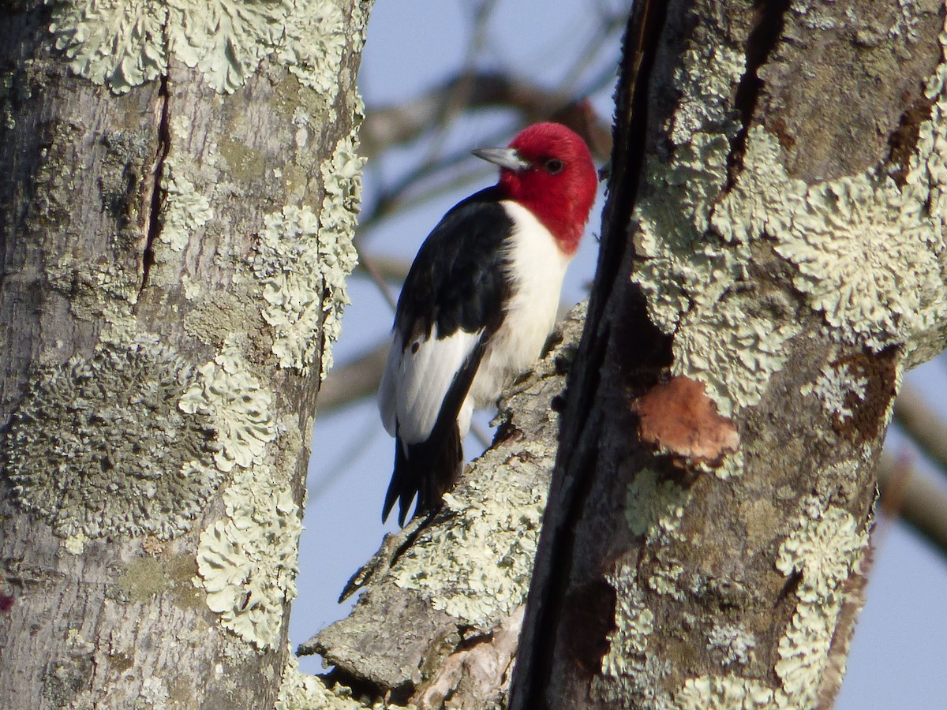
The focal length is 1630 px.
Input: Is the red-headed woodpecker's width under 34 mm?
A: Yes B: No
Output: B
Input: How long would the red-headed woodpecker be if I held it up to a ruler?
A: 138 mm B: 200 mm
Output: B
